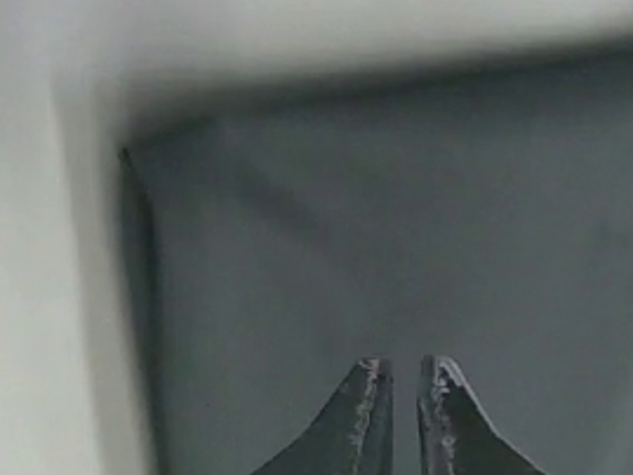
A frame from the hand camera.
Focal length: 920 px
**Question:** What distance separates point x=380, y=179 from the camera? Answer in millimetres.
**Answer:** 231 millimeters

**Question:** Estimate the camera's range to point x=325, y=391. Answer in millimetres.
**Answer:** 246 millimeters

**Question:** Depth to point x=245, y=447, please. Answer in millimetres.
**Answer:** 240 millimeters

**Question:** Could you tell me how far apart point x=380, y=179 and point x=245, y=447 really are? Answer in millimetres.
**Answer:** 78 millimeters

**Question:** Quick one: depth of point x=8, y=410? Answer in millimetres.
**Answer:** 216 millimeters

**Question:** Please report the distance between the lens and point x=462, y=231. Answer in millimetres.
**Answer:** 249 millimeters

